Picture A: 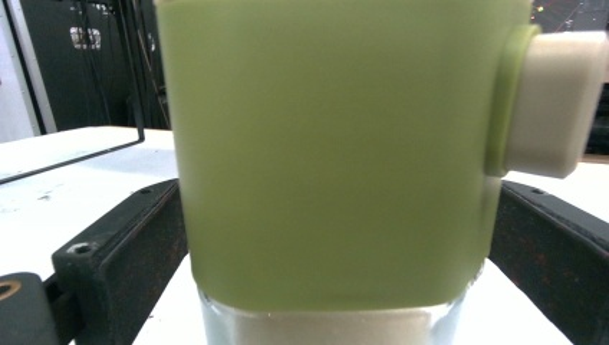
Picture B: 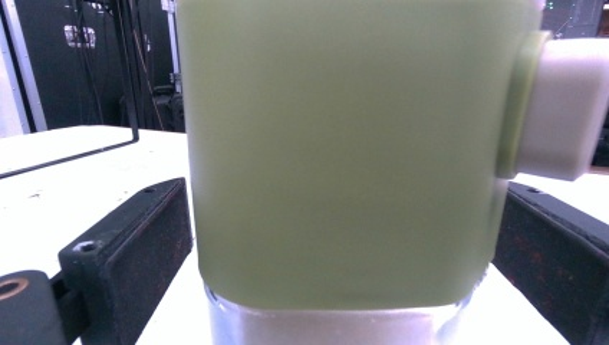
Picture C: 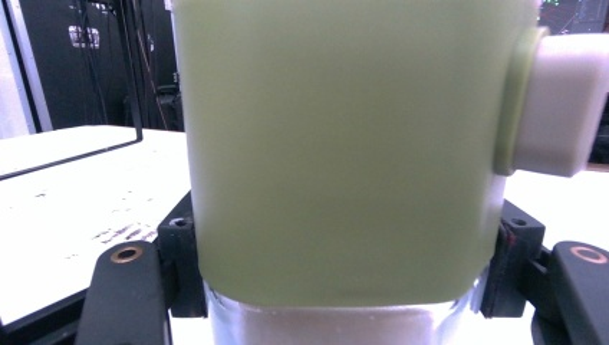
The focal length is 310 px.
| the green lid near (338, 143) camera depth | 4.9 cm |
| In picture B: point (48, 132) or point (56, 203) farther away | point (48, 132) |
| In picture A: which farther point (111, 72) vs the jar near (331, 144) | point (111, 72) |
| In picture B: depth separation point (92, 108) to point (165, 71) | 44.0 cm |
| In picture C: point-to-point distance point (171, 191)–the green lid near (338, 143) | 27.2 cm |
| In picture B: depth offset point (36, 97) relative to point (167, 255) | 150.3 cm |
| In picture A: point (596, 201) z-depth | 25.0 cm |
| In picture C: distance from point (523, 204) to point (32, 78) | 207.4 cm |
